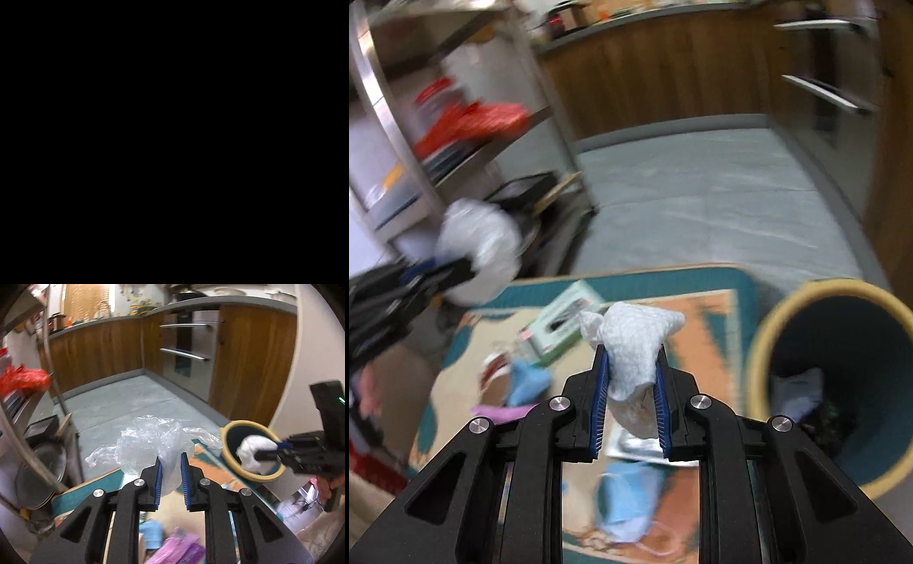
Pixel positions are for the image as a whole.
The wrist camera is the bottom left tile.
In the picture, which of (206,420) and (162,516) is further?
(206,420)

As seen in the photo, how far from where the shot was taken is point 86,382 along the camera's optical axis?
1.223m

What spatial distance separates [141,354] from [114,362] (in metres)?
0.336

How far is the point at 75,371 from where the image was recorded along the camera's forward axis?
1.069 meters

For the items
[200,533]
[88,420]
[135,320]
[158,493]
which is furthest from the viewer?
[135,320]

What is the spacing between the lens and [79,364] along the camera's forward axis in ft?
3.463

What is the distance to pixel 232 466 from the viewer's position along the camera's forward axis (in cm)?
31.7

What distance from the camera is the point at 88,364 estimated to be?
111.9 cm

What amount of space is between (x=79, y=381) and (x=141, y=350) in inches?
31.86

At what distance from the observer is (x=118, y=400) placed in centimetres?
110.8

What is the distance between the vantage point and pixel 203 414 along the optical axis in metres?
0.938

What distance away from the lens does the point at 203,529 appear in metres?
0.217

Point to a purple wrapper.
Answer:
(179, 551)

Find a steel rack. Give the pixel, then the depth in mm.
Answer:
(60, 399), 553 mm

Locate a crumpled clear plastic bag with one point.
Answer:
(151,443)

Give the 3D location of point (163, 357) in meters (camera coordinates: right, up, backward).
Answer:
(-0.067, 0.618, -1.091)

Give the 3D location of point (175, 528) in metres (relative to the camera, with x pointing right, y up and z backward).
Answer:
(0.010, -0.223, -0.225)

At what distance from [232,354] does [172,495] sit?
661 millimetres

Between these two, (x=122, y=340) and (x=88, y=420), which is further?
(x=122, y=340)

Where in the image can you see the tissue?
(246, 452)

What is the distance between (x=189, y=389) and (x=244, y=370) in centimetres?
48.2
